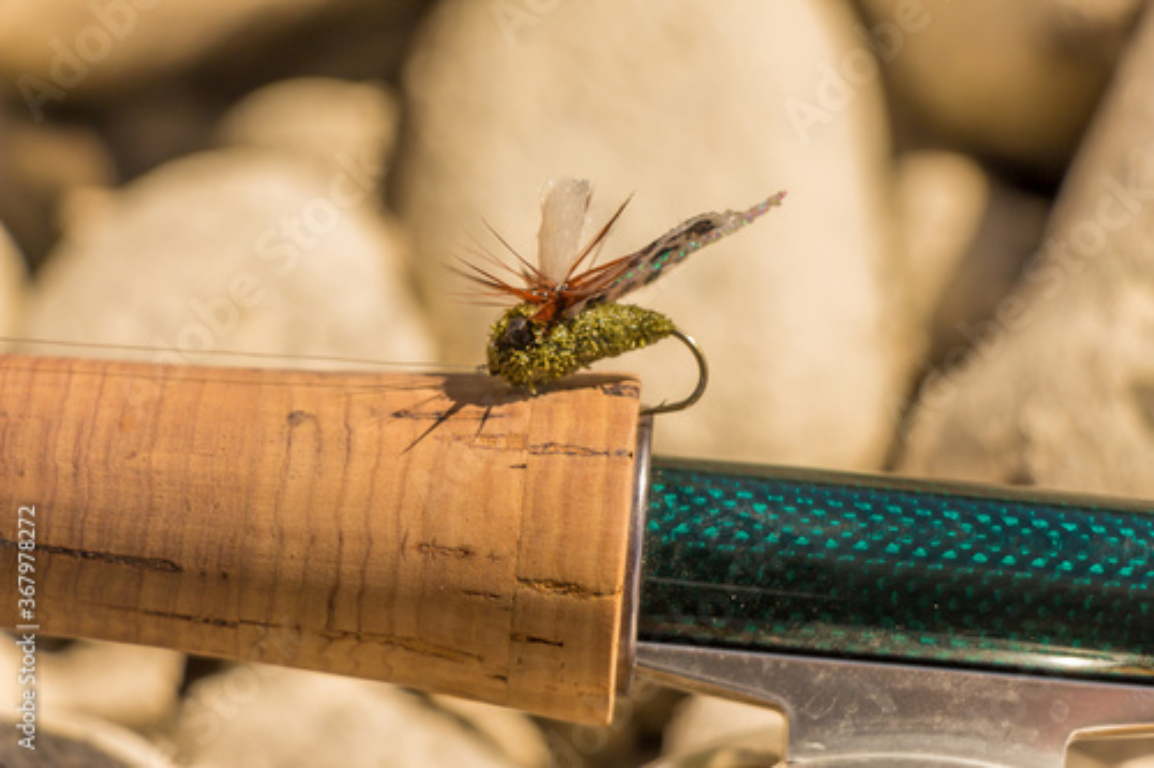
the white fly wing z distance from camera (centimeters)	12.8
sensor-to-fishing fly seen at <589, 291> distance (centimeters)	12.8
